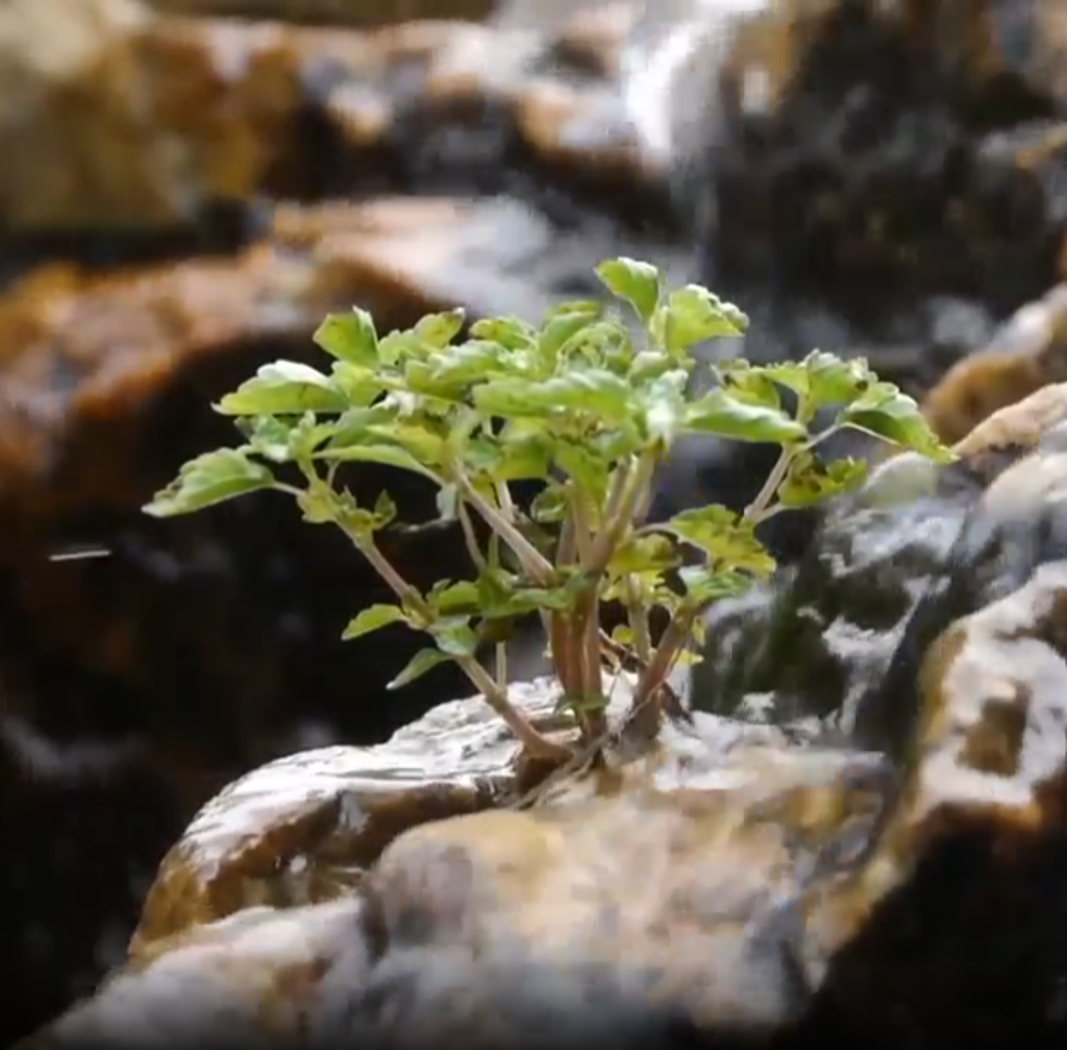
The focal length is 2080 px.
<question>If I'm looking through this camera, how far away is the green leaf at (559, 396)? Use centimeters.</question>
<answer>37.4 centimeters</answer>
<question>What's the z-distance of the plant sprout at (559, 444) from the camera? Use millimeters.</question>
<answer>401 millimeters</answer>
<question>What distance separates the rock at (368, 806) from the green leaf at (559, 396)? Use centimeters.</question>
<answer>15.1 centimeters</answer>
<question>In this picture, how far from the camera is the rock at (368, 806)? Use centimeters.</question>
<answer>48.8 centimeters</answer>
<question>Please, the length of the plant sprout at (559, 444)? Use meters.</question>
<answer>0.158 meters</answer>
